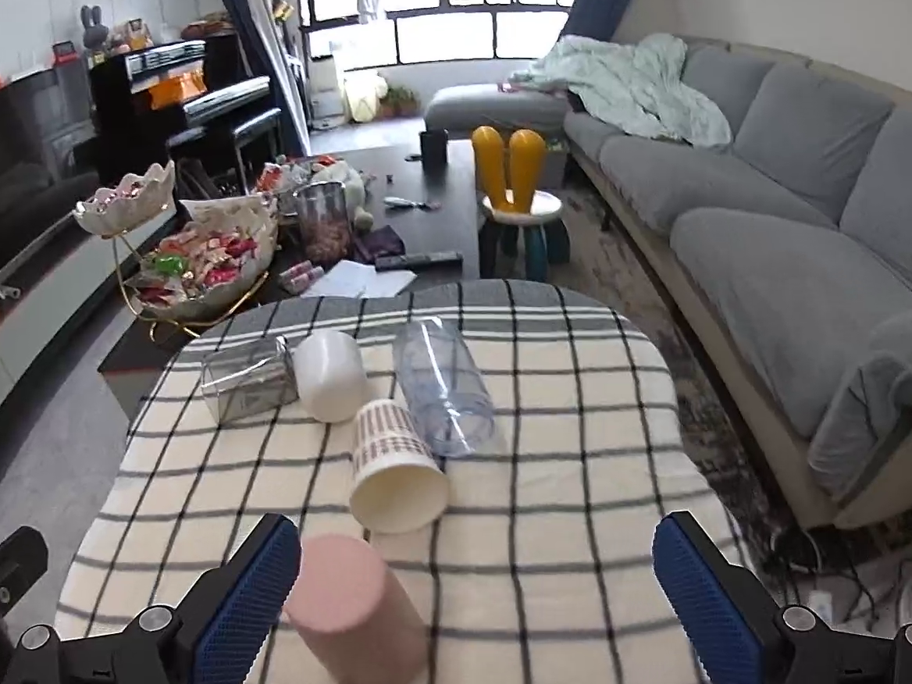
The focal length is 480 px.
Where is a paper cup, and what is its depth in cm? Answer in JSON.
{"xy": [393, 466], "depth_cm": 32.2}
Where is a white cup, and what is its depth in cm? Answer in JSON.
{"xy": [331, 375], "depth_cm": 41.5}
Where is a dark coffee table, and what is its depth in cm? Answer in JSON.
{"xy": [439, 200], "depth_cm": 112.3}
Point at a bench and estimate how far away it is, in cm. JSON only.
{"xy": [548, 632], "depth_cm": 29.4}
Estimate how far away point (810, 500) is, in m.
0.64
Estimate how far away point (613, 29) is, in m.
2.52
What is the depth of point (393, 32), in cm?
367.7
